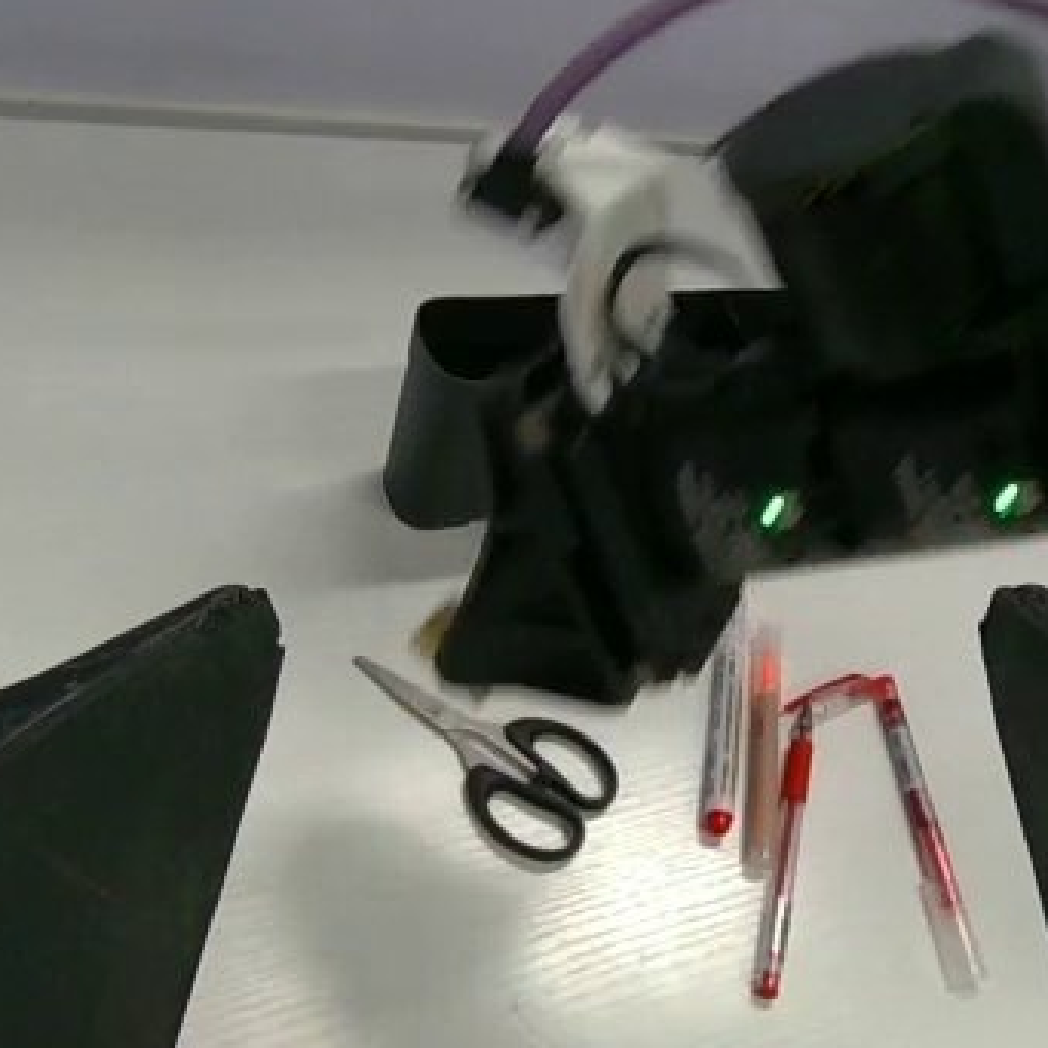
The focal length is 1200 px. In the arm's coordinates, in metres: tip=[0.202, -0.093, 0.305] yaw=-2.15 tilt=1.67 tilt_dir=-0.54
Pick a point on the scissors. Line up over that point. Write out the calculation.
Scissors: at (504, 767)
Spot straight below the gripper: below the image
Offset right in the image ≈ 0.037 m
Offset up in the image ≈ 0.156 m
Image right, in the arm's axes = (cos(yaw), sin(yaw)) = (cos(-2.15), sin(-2.15)) = (-0.547, -0.837)
Image up, in the arm's axes = (-sin(yaw), cos(yaw)) = (0.837, -0.547)
Move = offset right × image right + offset up × image up = 0.037 × (-0.547, -0.837) + 0.156 × (0.837, -0.547) = (0.110, -0.116) m
Goal = tip + move = (0.202, -0.093) + (0.110, -0.116) = (0.312, -0.209) m
Distance to move = √(0.110² + (-0.116)²) = 0.160 m
Lined up before moving (within 0.02 m)? 0.160 ≥ 0.02, so no
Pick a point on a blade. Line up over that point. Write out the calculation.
Blade: at (402, 697)
Spot straight below the gripper: below the image
Offset right in the image ≈ -0.007 m
Offset up in the image ≈ 0.177 m
Image right, in the arm's axes = (cos(yaw), sin(yaw)) = (cos(-2.15), sin(-2.15)) = (-0.547, -0.837)
Image up, in the arm's axes = (-sin(yaw), cos(yaw)) = (0.837, -0.547)
Move = offset right × image right + offset up × image up = -0.007 × (-0.547, -0.837) + 0.177 × (0.837, -0.547) = (0.152, -0.091) m
Goal = tip + move = (0.202, -0.093) + (0.152, -0.091) = (0.354, -0.184) m
Distance to move = √(0.152² + (-0.091)²) = 0.177 m
Lined up before moving (within 0.02 m)? 0.177 ≥ 0.02, so no
